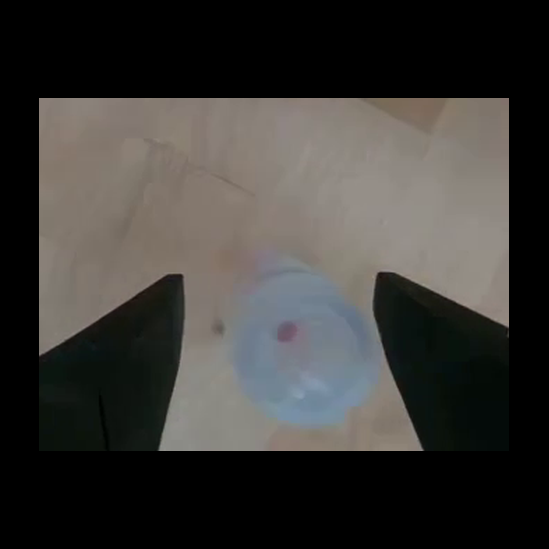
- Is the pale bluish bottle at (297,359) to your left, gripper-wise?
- No.
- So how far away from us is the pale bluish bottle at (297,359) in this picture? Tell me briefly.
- Looking through the camera, the pale bluish bottle at (297,359) is about 15.2 cm away.
